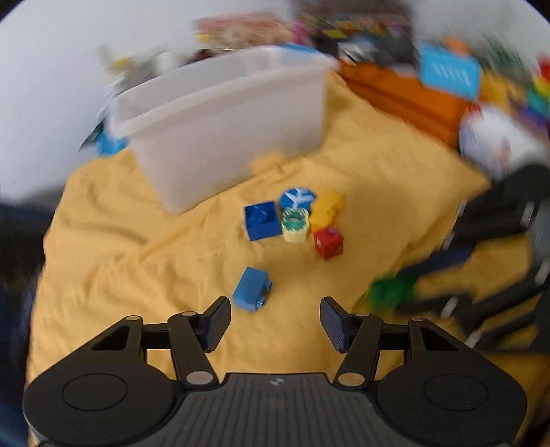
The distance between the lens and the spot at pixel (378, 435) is 0.039 m.
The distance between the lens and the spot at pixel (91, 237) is 0.269 m.
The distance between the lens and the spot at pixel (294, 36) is 0.450 m.
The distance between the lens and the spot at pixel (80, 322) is 0.199 m.
